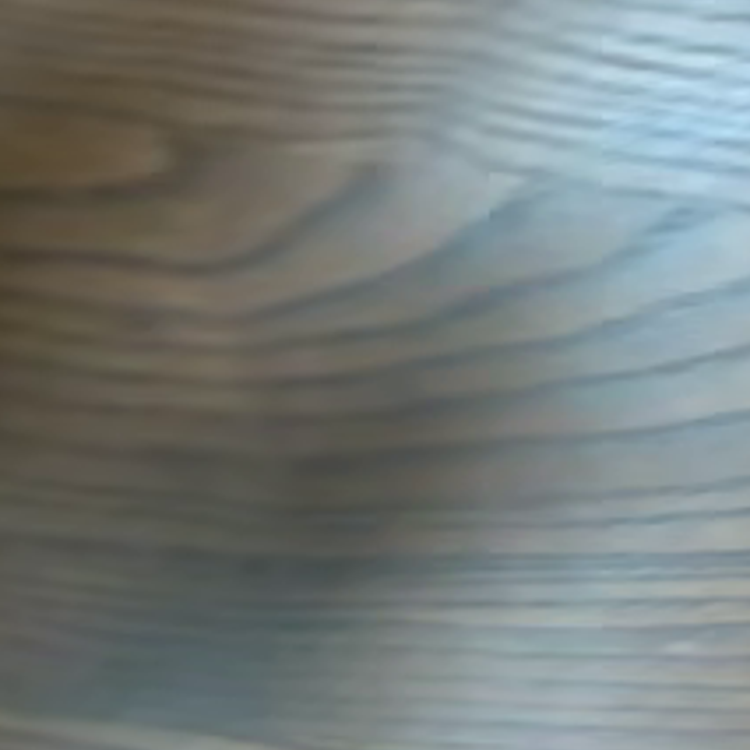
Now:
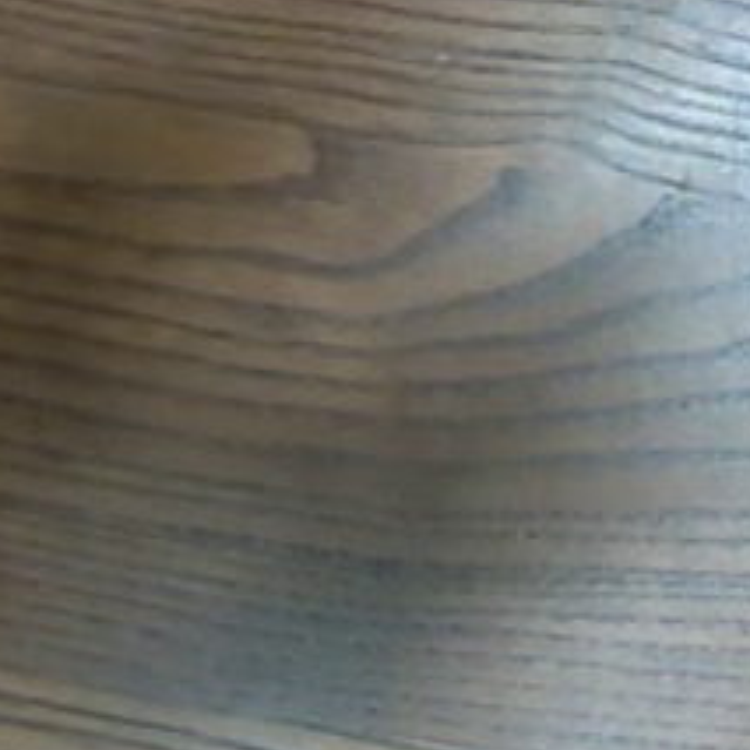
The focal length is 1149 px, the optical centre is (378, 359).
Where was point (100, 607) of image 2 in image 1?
out of view
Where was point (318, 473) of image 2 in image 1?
[188, 474]
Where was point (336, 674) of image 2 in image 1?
[215, 675]
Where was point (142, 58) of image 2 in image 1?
out of view
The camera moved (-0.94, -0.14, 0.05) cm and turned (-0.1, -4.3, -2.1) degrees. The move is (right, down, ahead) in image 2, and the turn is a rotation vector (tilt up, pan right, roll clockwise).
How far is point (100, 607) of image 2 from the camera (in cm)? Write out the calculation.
Match in image 1: out of view, so can't triangulate
Depth ~ 24.2 cm
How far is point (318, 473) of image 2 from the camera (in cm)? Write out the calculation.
Match in image 1: (188, 474)
Lens distortion: small
With the camera's turn undone = (188, 474) rotated by (0.1, 4.3, 2.1) degrees = (272, 465)
Shift in x = 272 - 318 = -46 px
Pixels from centre = 272 - 378 = -106 px
Depth = (focal length * move right - pixels from centre * move ahead) / shift = (1149 * (-0.94) - (-106) * 0.05) / (-46) = (-1080.06 - (-5.3)) / (-46) = -1074.76 / (-46) = 23.4 cm
